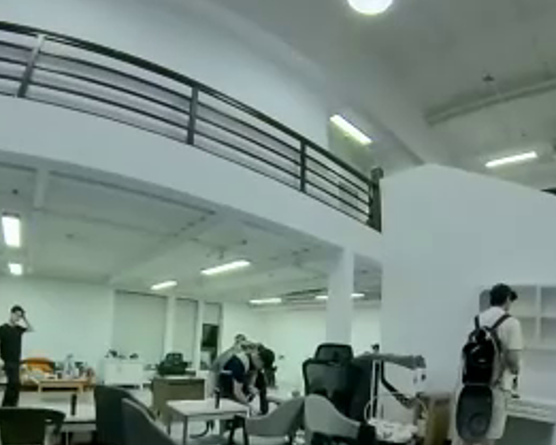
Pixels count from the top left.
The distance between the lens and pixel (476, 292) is 12 feet.
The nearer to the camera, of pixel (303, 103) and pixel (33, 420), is pixel (33, 420).
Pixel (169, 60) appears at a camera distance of 12 feet.
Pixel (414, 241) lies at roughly 15 feet from the camera.
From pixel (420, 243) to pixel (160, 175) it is 12 feet.
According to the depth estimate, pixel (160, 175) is 9 feet from the camera.
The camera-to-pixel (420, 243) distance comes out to 15 feet.
